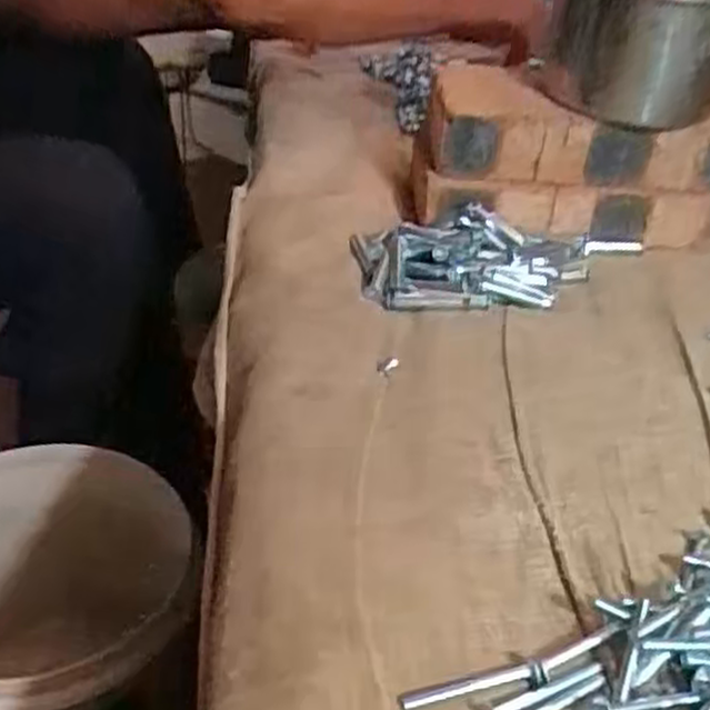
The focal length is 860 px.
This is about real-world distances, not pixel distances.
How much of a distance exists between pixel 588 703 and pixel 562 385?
0.211 m

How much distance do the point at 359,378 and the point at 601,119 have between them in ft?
0.886

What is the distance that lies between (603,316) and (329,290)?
0.188m

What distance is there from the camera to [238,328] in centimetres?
56.1

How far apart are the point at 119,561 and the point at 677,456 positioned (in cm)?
63.2

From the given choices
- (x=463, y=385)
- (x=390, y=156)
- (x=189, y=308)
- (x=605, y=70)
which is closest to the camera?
(x=463, y=385)

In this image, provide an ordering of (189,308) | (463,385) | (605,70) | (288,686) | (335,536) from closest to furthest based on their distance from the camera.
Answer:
1. (288,686)
2. (335,536)
3. (463,385)
4. (605,70)
5. (189,308)

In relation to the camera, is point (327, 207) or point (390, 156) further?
point (390, 156)

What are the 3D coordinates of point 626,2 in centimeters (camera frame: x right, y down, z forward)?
(18.0, -23.3, 57.7)

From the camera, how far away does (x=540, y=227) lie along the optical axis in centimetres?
66.4

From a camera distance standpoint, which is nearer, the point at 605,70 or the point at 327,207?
the point at 605,70

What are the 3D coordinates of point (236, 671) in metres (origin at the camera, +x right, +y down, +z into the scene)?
(-0.048, 0.129, 0.345)

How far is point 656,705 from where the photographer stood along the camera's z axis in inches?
12.72

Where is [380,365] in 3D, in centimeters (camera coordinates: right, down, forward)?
(1.5, 0.6, 51.2)

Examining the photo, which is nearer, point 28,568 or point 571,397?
point 571,397

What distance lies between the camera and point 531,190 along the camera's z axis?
0.645m

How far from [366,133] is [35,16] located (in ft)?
1.767

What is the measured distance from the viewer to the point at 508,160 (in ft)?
2.043

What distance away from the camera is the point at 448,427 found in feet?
1.532

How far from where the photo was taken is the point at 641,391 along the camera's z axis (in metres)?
0.509

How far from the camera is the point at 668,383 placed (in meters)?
0.524

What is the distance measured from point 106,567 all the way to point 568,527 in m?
0.634

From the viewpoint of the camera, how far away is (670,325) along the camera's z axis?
0.589 meters
